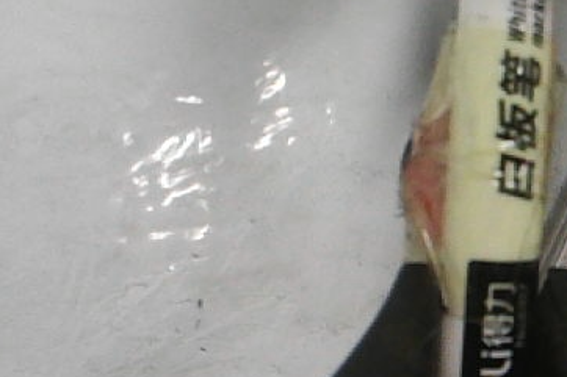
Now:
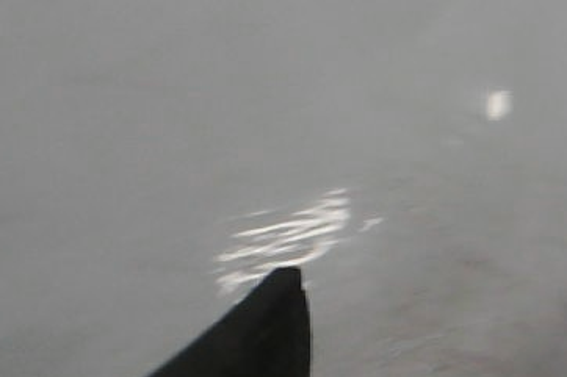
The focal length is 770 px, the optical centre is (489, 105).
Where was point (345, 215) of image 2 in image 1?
out of view
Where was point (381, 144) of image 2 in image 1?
out of view
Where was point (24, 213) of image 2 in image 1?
out of view
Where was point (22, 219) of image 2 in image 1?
out of view
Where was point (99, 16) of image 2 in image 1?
out of view
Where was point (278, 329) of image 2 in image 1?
on the gripper
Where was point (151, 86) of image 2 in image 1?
out of view
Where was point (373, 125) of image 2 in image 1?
out of view
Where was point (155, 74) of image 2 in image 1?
out of view
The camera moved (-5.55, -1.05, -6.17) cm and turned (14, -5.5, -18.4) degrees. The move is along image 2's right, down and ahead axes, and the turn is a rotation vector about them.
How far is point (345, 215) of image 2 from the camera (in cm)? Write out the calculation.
Same point in image 1: out of view, so can't triangulate
Estimated depth: about 21.8 cm
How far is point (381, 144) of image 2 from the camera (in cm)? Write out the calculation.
Same point in image 1: out of view, so can't triangulate
Estimated depth: about 22.7 cm
